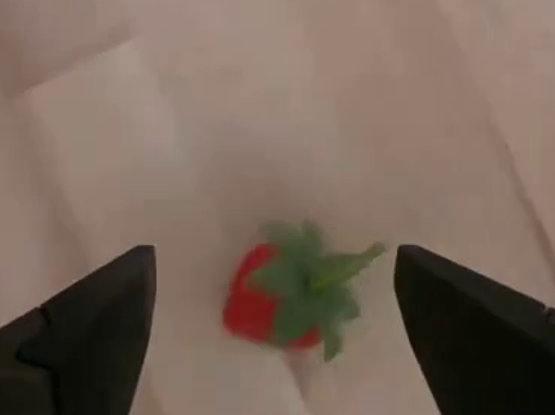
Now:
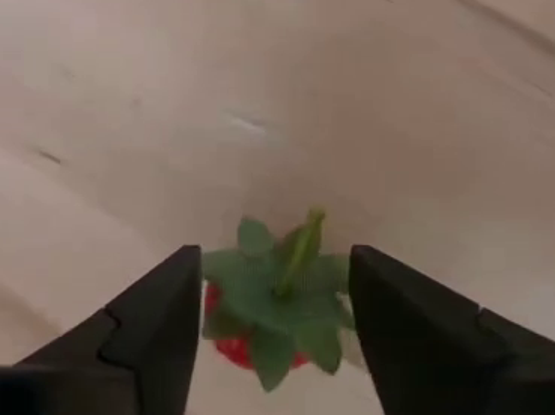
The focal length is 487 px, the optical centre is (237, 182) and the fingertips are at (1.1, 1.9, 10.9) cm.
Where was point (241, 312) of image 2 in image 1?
[274, 287]
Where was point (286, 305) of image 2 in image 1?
[314, 298]
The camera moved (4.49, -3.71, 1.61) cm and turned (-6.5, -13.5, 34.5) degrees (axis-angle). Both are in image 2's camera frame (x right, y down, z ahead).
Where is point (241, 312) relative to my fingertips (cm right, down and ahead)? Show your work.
In image 1: (274, 287)
Lens distortion: small
Corrected for the turn = (274, 287) rotated by (6.5, 13.5, -34.5) degrees = (426, 162)
Shift in x = 426 − 241 = 185 px
Pixels from centre = 426 − 237 = 189 px
Depth = (focal length × move right − pixels from centre × move ahead) / shift = (487 × 4.49 − 189 × 1.61) / 185 = (2186.63 − 304.29) / 185 = 1882.34 / 185 = 10.2 cm
Right of the camera = (x − centre x) × depth / focal length = (241 − 237) × 10.2 / 487 = 0.1 cm
Down from the camera = (y − centre y) × depth / focal length = (312 − 182) × 10.2 / 487 = 2.7 cm
From the fingertips = (right, down, depth) − fingertips = (0.1, 2.7, 10.2) − (1.1, 1.9, 10.9) = (-1.0, 0.8, -0.7) cm
Between the fingers? yes
